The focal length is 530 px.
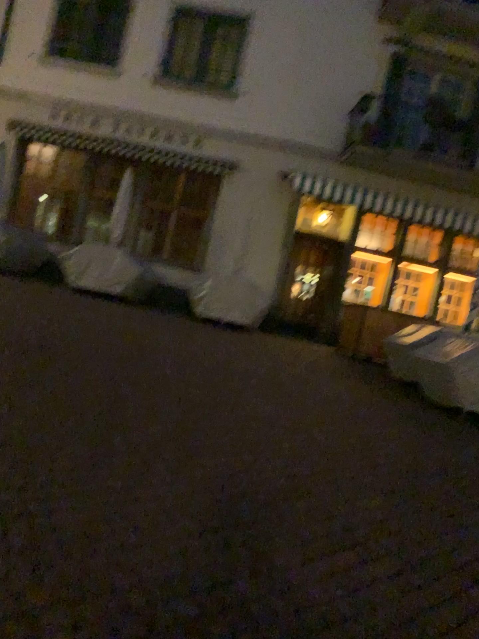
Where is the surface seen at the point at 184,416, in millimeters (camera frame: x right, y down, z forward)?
(-389, 750, 3820)

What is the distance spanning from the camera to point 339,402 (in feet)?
16.1

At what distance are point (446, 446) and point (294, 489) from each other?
1.82 m

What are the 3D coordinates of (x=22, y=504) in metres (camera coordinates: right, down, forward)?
(-0.92, 0.82, 2.26)

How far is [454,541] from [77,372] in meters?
2.68

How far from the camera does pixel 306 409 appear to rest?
4516mm

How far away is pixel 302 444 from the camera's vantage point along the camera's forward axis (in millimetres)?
3764

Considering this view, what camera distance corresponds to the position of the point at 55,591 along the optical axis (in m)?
1.83

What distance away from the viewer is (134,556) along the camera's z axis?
214cm

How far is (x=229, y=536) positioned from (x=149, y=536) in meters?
0.37

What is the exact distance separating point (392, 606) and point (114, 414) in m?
1.98

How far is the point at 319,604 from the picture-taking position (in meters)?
2.10

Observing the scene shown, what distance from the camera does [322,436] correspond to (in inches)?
155

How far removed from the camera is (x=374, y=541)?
274cm

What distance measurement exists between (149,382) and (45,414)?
1106 millimetres

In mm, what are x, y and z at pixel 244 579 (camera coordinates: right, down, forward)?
(23, 1057, 2107)

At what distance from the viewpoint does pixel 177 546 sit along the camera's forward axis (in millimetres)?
2258
